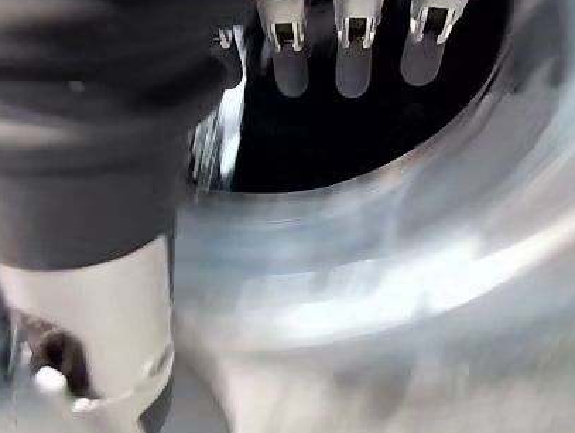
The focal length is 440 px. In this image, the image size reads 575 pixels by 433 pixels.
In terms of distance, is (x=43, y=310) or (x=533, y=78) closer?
(x=43, y=310)

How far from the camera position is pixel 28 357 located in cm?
9.6

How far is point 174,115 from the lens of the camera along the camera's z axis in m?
0.071

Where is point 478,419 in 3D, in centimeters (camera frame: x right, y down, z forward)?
(22.6, 23.9, 53.2)

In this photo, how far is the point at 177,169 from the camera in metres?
0.081

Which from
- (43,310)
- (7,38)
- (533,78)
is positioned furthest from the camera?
(533,78)

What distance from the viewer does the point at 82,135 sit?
6.4 centimetres

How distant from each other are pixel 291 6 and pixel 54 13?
9.9 cm

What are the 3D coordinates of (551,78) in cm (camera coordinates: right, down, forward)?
(12.5, -6.5, 20.2)

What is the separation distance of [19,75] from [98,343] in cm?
5.6

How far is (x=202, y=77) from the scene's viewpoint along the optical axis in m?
0.073

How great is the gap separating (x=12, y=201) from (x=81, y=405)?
0.055 metres

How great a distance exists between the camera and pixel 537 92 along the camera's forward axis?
8.21 inches

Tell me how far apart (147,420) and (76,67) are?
0.092 m

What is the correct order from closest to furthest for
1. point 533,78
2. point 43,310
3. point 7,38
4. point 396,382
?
point 7,38
point 43,310
point 533,78
point 396,382

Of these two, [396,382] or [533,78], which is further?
[396,382]

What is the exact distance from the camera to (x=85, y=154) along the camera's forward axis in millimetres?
65

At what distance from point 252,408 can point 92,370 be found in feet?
1.242

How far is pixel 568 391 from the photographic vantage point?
484mm

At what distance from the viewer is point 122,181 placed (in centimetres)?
7.2

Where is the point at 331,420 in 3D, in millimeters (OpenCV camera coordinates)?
(50, 231, 519)

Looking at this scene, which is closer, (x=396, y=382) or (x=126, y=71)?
(x=126, y=71)
